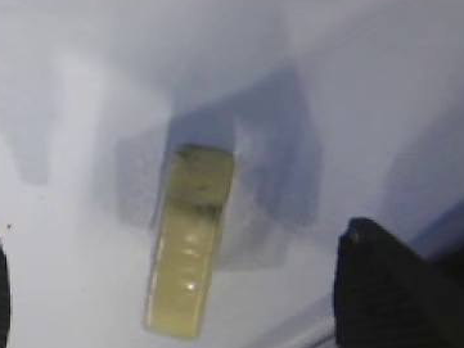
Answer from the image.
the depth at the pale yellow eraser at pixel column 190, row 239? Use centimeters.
11.6
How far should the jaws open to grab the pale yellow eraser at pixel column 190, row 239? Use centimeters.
1.1
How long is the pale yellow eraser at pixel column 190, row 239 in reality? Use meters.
0.039
